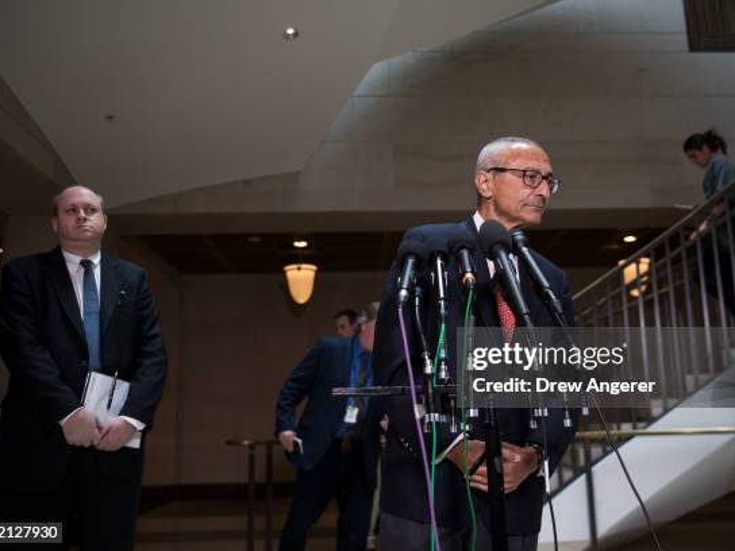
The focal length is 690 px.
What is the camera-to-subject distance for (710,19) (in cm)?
652

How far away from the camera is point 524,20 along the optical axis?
6679 millimetres

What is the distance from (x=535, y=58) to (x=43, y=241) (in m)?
4.84

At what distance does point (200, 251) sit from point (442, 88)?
13.0 feet

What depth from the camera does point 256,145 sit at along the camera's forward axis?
580 cm

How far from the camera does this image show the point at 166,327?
10120mm

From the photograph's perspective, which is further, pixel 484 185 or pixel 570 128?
pixel 570 128

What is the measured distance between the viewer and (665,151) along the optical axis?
253 inches

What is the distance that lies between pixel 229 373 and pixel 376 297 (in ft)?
7.96

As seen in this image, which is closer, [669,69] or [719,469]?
[719,469]

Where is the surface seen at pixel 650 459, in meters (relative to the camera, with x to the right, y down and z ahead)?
(1.51, 0.98, 3.65)

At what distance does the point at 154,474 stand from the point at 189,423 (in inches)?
32.5

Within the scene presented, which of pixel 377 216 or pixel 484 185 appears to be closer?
pixel 484 185

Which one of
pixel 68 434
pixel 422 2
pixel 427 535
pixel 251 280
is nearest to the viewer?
pixel 427 535

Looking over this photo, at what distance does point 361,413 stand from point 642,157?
4.17 m

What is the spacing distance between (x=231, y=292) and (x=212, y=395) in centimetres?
154

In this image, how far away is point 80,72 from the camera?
180 inches

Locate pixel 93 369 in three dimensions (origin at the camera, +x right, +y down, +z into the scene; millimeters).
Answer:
(-844, 290, 2148)

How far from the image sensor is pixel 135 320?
229 centimetres

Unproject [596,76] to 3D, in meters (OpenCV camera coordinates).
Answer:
(2.20, -1.91, 6.58)

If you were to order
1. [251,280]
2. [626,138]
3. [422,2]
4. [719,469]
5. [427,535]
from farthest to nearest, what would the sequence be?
[251,280]
[626,138]
[422,2]
[719,469]
[427,535]

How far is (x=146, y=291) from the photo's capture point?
2.40 m

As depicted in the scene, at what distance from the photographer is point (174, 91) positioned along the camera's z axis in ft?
16.0
